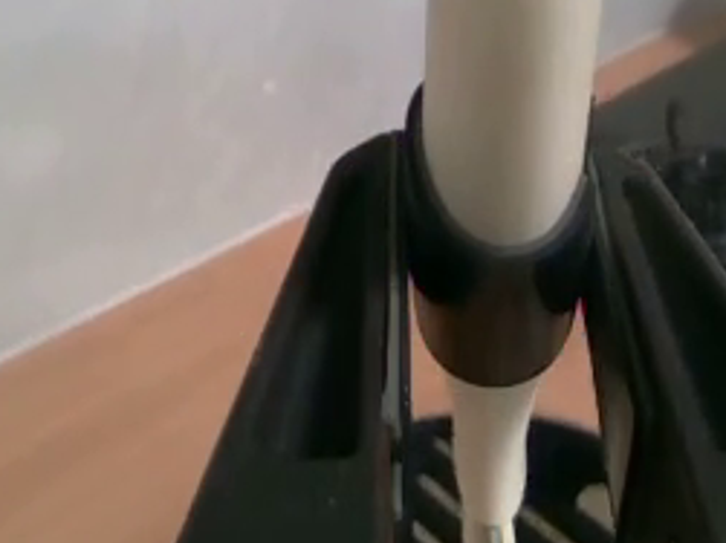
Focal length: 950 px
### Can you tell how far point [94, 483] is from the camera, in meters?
Depth: 0.585 meters.

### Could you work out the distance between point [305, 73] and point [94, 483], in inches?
Around 15.6 inches.

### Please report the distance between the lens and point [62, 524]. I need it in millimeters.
I'd say 560 millimeters.

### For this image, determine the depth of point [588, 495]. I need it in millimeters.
About 291 millimeters from the camera.

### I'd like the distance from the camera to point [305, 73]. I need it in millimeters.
The camera is 821 millimeters from point [305, 73].

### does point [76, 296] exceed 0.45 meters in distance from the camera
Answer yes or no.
yes

